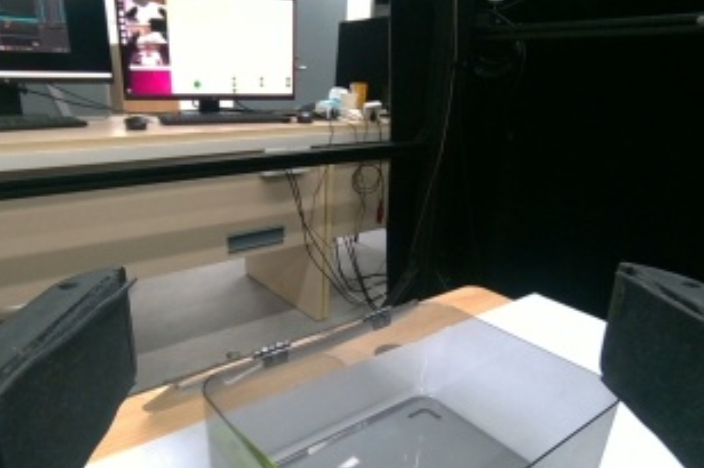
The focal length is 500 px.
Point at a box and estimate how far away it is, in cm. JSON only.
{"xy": [446, 432], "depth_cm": 42.0}
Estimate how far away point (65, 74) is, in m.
1.509
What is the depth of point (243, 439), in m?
0.268
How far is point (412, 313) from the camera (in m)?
0.434
